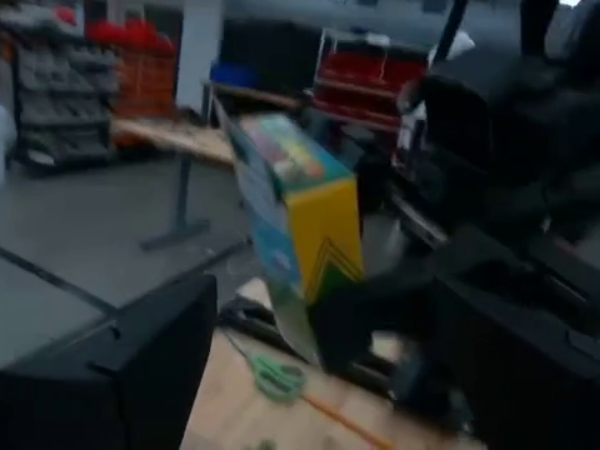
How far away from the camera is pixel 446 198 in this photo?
0.726 ft

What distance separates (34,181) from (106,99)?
1.126 metres

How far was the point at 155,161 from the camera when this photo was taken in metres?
4.902

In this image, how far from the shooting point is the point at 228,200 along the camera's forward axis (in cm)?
409.8

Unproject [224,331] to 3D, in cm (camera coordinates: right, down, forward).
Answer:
(-13.3, 18.8, 70.8)

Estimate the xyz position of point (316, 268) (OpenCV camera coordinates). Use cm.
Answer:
(0.6, 1.6, 15.0)

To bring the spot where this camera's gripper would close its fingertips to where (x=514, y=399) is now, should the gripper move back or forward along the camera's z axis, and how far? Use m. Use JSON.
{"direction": "back", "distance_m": 0.034}

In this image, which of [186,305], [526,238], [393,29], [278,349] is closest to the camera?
[186,305]

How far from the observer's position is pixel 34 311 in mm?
2007

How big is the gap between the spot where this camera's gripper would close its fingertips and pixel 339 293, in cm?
5.0

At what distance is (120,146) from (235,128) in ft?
15.786

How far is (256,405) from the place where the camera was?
565 millimetres

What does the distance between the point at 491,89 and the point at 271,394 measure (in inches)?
20.81

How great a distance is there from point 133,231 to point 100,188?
1013 millimetres

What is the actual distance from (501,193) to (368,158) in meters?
0.077

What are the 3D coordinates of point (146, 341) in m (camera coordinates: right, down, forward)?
(-0.026, 0.020, 0.067)

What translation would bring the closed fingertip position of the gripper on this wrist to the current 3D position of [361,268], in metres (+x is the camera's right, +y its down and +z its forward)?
(0.015, -0.003, 0.049)

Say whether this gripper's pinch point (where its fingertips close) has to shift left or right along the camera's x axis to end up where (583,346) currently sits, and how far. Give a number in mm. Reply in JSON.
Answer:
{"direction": "right", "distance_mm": 39}

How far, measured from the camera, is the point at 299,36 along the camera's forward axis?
4.427 m

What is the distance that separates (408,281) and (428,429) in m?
0.519

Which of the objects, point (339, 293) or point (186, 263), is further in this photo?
point (186, 263)

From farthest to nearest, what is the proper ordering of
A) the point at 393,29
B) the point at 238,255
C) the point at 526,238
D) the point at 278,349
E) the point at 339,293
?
the point at 393,29, the point at 238,255, the point at 278,349, the point at 526,238, the point at 339,293

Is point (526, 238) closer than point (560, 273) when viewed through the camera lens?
No

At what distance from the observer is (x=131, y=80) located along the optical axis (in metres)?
4.283

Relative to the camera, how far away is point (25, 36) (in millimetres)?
3475

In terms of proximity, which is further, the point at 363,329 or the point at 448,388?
the point at 448,388

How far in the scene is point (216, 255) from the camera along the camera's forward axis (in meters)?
2.993
